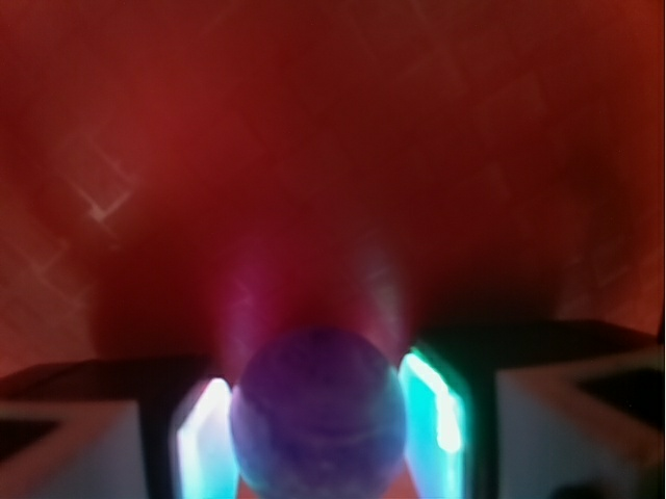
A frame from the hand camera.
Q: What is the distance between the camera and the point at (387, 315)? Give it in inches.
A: 2.2
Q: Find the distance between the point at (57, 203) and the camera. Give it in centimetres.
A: 4.7
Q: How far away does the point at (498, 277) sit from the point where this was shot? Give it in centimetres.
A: 5.4
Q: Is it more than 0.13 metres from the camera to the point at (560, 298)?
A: no
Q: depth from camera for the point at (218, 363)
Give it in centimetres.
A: 6.1
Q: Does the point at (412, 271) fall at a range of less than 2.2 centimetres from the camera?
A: no
